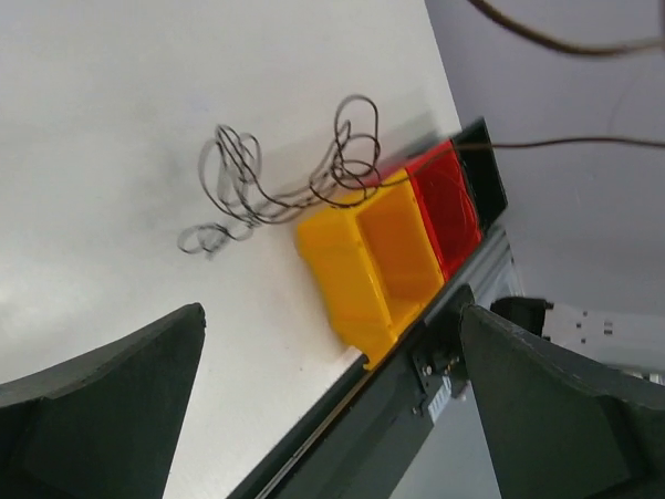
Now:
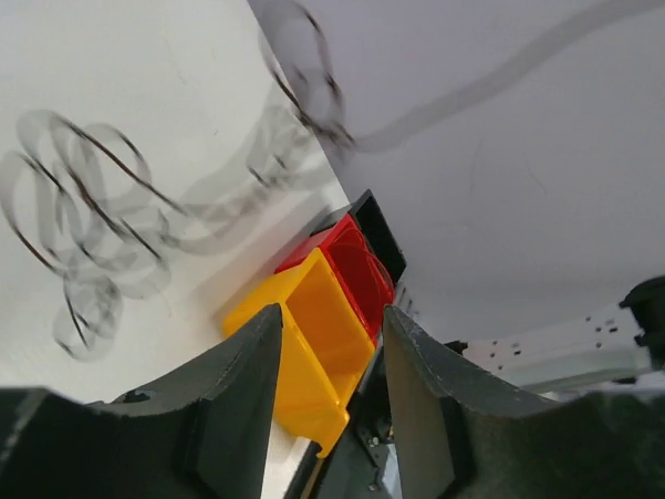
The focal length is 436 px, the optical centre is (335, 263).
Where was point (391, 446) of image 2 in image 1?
[446, 379]
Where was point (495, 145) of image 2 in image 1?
[648, 83]
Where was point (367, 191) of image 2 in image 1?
[480, 120]
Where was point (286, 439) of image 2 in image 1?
[338, 345]
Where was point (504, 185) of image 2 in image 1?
[646, 133]
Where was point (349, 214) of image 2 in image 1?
[450, 141]
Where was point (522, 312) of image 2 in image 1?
[631, 282]
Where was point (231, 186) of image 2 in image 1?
[332, 95]
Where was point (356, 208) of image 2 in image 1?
[462, 136]
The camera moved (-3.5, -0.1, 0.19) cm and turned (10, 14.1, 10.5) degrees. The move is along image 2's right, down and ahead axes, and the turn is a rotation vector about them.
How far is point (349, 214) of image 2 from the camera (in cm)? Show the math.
Same point in image 1: (450, 141)
Lens distortion: small
Without the rotation = (450, 141) rotated by (-10, -14.1, -10.5) degrees = (323, 214)
Parallax in x = 323 - 349 = -26 px
Pixels from centre = 323 - 335 = -12 px
Depth = (focal length * move right - pixels from centre * move ahead) / parallax = (436 * (-3.5) - (-12) * 0.19) / (-26) = (-1526 - (-2.28)) / (-26) = -1523.72 / (-26) = 58.6 cm
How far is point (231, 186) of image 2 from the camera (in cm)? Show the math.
Same point in image 1: (332, 95)
Lens distortion: small
Without the rotation = (332, 95) rotated by (-10, -14.1, -10.5) degrees = (202, 186)
Parallax in x = 202 - 231 = -29 px
Pixels from centre = 202 - 335 = -133 px
Depth = (focal length * move right - pixels from centre * move ahead) / parallax = (436 * (-3.5) - (-133) * 0.19) / (-29) = (-1526 - (-25.27)) / (-29) = -1500.73 / (-29) = 51.7 cm
